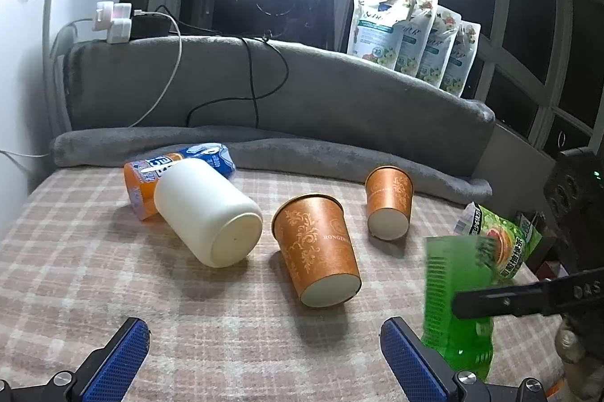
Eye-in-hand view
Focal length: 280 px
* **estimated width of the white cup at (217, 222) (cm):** 6.6
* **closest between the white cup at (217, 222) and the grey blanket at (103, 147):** white cup
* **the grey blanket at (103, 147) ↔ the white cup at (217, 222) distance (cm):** 28.6
